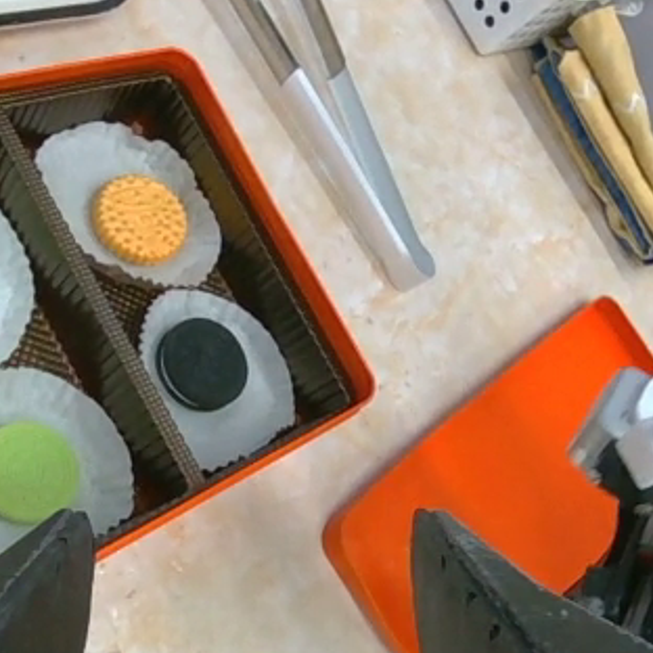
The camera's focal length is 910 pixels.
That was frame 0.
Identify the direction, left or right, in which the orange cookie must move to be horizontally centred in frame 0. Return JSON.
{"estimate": "right"}

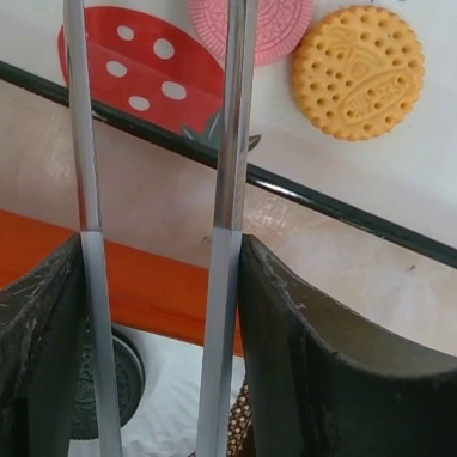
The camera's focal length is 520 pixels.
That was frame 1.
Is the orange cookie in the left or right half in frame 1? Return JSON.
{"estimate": "right"}

